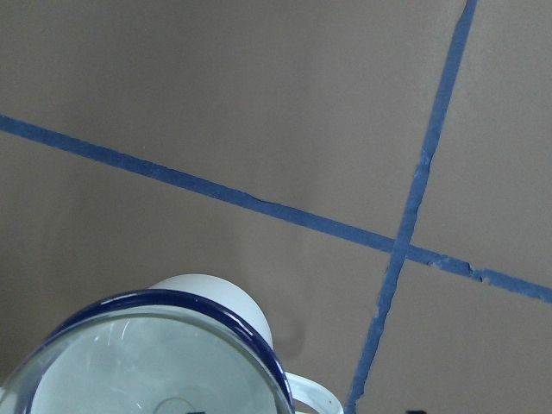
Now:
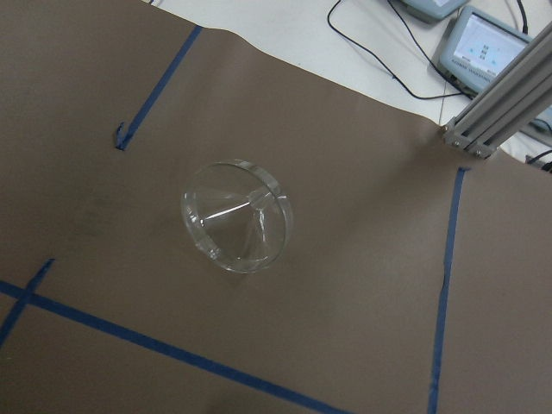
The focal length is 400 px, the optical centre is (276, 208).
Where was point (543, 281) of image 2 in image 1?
out of view
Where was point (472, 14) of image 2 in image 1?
out of view
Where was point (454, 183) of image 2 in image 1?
out of view
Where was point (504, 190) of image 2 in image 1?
out of view
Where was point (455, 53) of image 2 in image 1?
out of view
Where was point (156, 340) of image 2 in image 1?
out of view
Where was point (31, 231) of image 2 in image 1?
out of view
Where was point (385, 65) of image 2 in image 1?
out of view
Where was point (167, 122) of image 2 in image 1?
out of view
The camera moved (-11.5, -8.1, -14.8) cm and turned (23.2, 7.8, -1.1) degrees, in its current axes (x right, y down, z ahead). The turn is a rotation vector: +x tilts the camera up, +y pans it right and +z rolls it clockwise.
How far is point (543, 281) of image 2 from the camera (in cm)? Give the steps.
In image 1: out of view, so can't triangulate
Depth ≈ 47.0 cm
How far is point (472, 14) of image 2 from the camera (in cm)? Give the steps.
In image 1: out of view, so can't triangulate
Depth ≈ 75.0 cm
